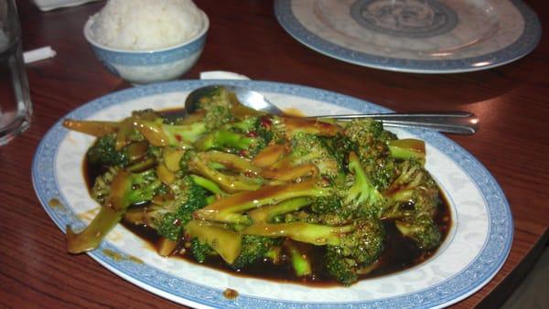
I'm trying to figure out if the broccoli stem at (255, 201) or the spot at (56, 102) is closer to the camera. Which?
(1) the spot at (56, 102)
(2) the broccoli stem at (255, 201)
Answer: (2)
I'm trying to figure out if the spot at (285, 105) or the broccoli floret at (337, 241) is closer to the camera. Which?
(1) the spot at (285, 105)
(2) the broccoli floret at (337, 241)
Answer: (2)
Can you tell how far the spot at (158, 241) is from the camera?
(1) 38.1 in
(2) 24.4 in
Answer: (2)
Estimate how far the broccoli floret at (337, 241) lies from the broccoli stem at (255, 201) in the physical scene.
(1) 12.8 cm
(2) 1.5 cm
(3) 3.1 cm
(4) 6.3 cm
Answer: (4)
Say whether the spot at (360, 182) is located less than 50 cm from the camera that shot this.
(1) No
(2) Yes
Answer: (1)
